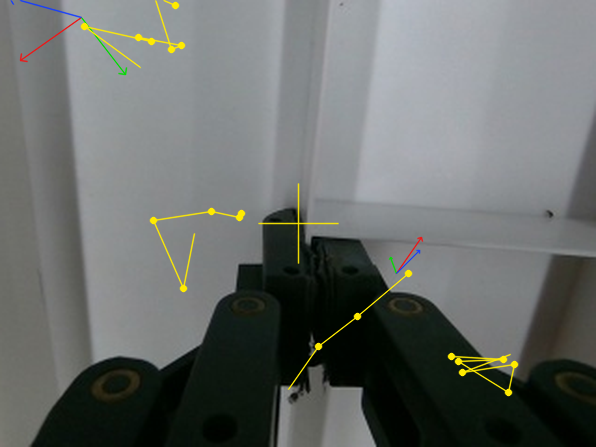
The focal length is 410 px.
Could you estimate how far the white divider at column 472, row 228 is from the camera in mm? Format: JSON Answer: {"result_mm": 136}
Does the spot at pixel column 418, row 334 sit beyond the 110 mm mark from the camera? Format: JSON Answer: {"result": false}
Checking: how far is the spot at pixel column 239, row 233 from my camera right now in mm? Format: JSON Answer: {"result_mm": 153}
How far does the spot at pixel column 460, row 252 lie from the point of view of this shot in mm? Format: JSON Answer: {"result_mm": 157}
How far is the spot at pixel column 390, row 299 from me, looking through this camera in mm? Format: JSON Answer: {"result_mm": 77}
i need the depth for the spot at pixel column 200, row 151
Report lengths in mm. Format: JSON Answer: {"result_mm": 145}
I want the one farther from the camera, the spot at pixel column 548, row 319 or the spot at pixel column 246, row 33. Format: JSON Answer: {"result": "spot at pixel column 548, row 319"}
